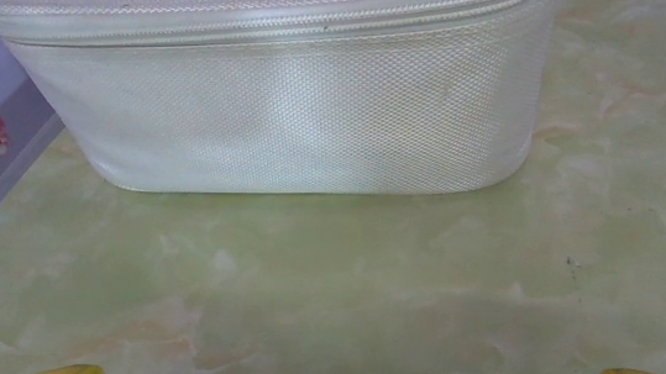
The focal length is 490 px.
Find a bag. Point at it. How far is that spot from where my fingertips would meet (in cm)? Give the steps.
Where the fingertips would meet: pixel (349, 362), depth ~ 9.5 cm
Bag: pixel (213, 53), depth ~ 16.6 cm
Forward = object depth - fingertip depth = 16.6 - 9.5 = 7.1 cm
Right of the fingertips ~ -4.6 cm
Down from the fingertips ~ -8.4 cm
Straight-line distance = sqrt(forward**2 + right**2 + down**2) = sqrt(7.1**2 + (-4.6)**2 + (-8.4)**2) = 11.9 cm
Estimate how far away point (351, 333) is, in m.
0.173
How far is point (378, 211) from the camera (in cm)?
20.8
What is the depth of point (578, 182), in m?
0.206
